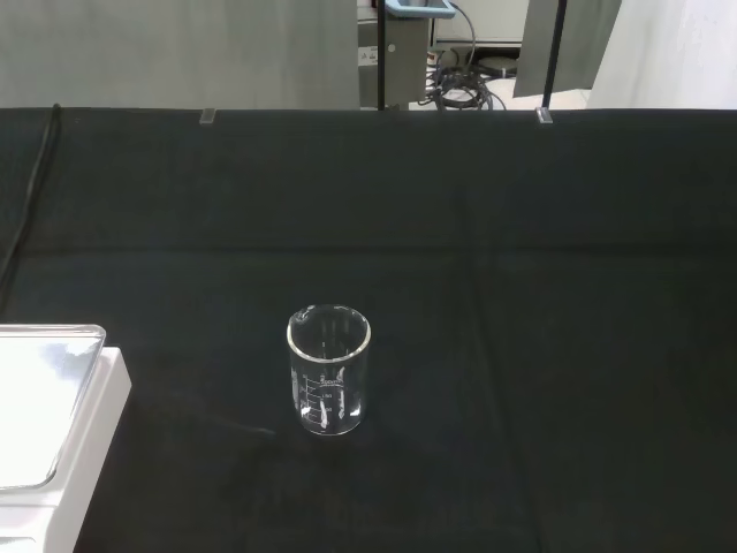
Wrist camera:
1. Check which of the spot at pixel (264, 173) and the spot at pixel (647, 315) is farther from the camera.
The spot at pixel (264, 173)
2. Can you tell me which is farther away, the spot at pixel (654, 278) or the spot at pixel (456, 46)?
The spot at pixel (456, 46)
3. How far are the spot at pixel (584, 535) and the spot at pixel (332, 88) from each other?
1.394 m
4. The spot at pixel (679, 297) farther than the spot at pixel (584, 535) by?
0.208 m
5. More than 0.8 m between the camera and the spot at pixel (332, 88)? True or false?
True
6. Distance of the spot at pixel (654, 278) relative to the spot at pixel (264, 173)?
0.492 m
